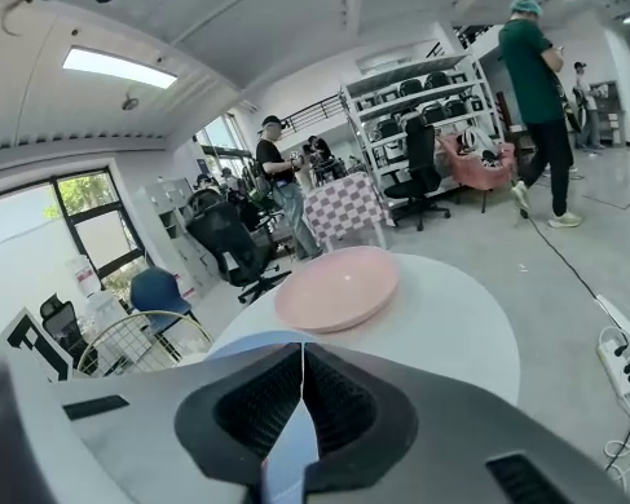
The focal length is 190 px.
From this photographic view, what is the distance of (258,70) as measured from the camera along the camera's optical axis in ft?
7.675

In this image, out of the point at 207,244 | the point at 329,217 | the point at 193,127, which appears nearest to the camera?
the point at 207,244

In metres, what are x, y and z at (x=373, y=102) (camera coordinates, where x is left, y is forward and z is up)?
(-0.772, 2.140, 1.925)

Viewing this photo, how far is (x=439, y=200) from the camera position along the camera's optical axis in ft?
7.721

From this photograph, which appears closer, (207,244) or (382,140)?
(207,244)

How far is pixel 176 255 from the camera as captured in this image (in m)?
2.456

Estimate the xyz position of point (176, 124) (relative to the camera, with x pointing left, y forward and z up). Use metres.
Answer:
(2.578, 2.812, 2.413)

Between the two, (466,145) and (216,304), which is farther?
(216,304)

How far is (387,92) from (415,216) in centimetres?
167.2

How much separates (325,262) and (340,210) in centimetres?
136.6

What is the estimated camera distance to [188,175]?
3570 millimetres

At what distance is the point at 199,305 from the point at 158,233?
4.082 feet

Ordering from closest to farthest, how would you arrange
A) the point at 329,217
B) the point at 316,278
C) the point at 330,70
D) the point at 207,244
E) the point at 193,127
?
the point at 316,278 < the point at 207,244 < the point at 329,217 < the point at 193,127 < the point at 330,70

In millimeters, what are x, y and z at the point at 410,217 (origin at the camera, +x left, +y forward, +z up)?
(-1188, 2300, 422)

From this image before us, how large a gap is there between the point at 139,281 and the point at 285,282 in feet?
5.589

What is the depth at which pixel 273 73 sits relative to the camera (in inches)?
93.07

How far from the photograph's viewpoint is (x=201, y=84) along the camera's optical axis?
6.977 feet

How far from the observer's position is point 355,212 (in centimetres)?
174.3

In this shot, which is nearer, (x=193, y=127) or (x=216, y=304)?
(x=216, y=304)

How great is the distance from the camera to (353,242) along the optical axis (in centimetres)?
233.9

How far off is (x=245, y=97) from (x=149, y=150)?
6.676ft

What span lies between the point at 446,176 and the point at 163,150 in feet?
16.199

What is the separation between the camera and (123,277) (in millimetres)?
2234
